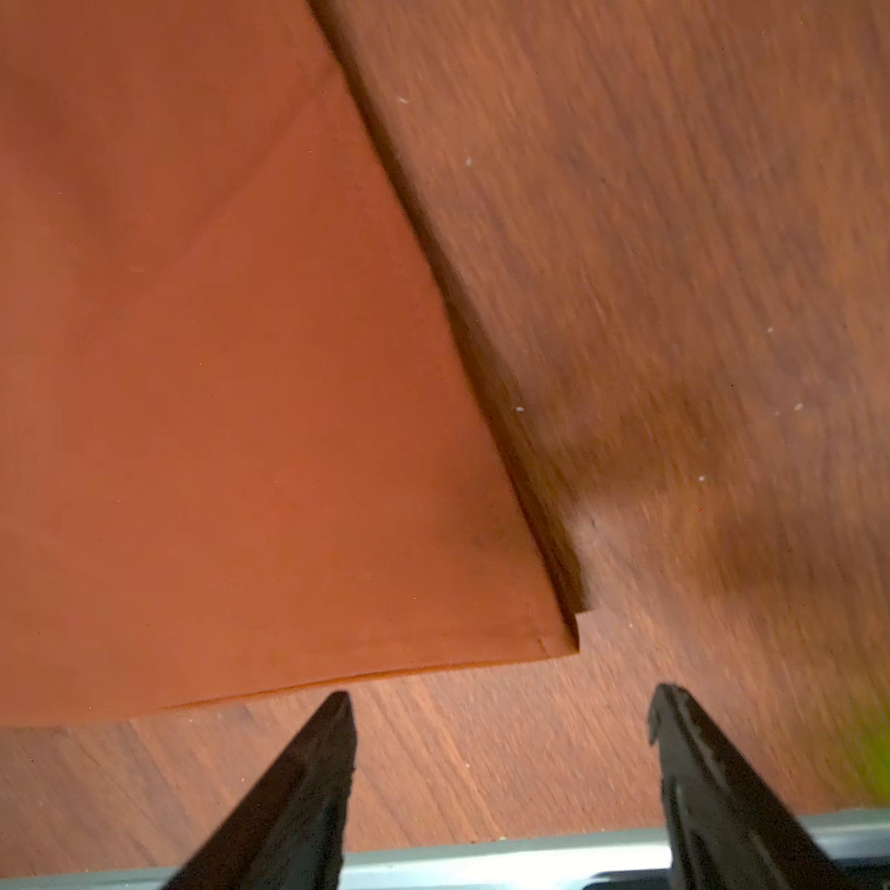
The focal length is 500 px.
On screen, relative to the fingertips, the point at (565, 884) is lower.
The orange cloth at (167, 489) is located 4.9 in from the end effector's fingertips.
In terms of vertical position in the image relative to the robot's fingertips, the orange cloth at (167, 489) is further up.
